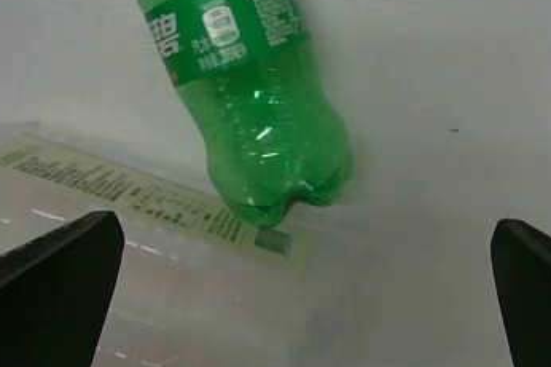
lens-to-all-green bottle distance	23.0 centimetres
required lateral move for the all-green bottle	left
